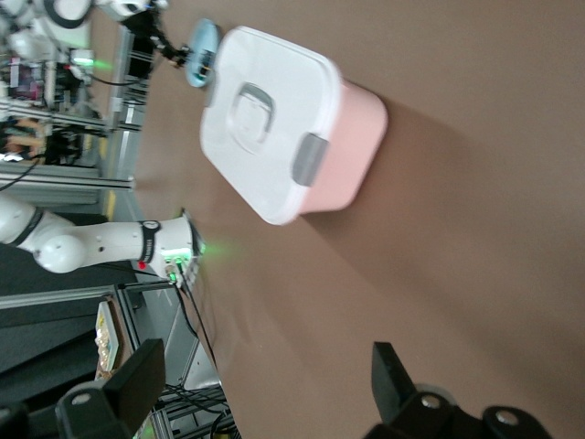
From where the picture was taken, the spot at x=235, y=103 is about 591 mm away.
Of the spot at x=472, y=382 and the spot at x=352, y=401, the camera is farther from the spot at x=352, y=401.
The actual distance between the spot at x=472, y=382 and the spot at x=226, y=138 is close to 515 mm.
The depth of the spot at x=226, y=138 is 613 mm.
The spot at x=567, y=108 appears at a camera distance of 364 mm.
The real-world distance between the spot at x=211, y=92 and the spot at x=235, y=103 is approximately 95 mm.
Between the spot at x=431, y=121 and the spot at x=211, y=92, the lens is nearest to the spot at x=431, y=121.
